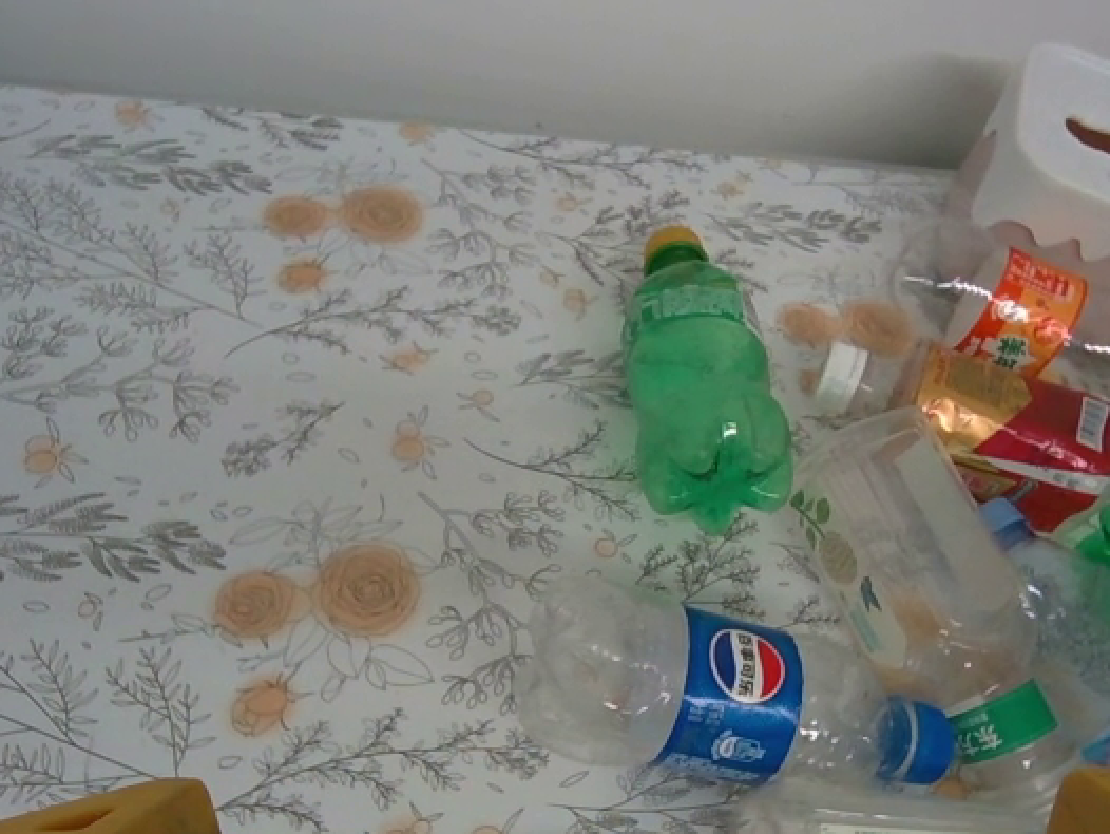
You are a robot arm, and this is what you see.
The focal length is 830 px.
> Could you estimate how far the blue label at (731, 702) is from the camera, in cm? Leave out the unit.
26.6
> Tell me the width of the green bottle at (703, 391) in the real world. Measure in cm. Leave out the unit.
5.9
